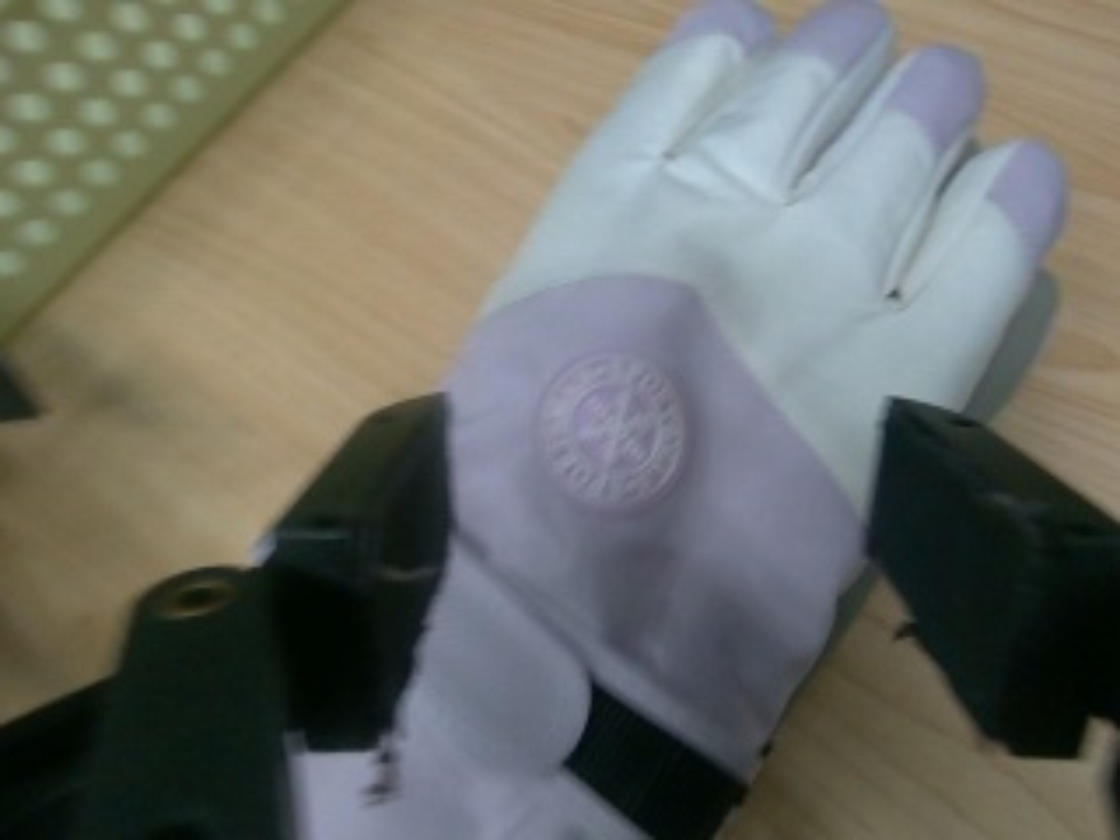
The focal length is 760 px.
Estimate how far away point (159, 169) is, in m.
0.29
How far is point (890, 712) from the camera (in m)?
0.18
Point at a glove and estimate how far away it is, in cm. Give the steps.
Position in the image: (771, 271)
Opposite edges: (464, 346), (859, 572)
Apparent span = sqrt((859 - 464)^2 + (572 - 346)^2) = 455 px
True span: about 9.1 cm
Distance = focal length * true span / apparent span = 760 * 9.1 / 455 = 15.2 cm
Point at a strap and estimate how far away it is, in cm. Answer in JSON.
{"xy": [645, 775], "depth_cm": 12.1}
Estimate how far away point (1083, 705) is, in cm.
7.1
